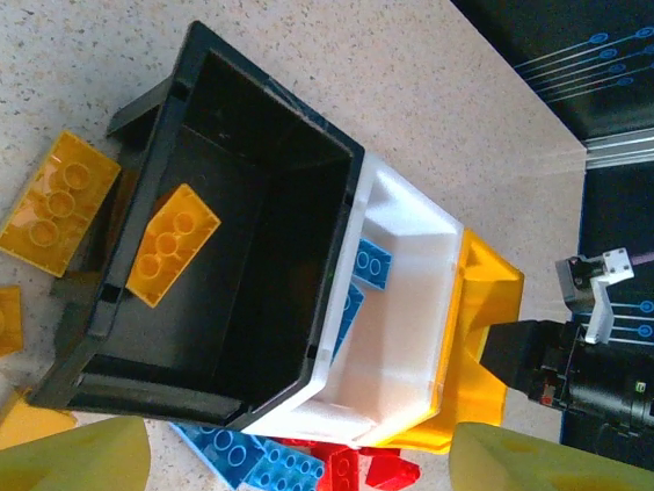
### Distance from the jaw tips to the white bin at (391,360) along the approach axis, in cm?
21.0

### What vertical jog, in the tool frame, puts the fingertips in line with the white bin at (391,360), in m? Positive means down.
0.138

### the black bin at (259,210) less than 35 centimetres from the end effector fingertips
Yep

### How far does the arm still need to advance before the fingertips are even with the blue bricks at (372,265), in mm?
259

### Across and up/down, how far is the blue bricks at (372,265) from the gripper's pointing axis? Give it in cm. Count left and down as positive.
-5.8, 8.2

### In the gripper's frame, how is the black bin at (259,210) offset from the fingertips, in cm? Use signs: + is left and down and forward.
2.7, 2.5, 22.2

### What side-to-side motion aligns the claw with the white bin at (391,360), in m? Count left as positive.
-0.070

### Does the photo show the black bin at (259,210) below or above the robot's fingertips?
Above

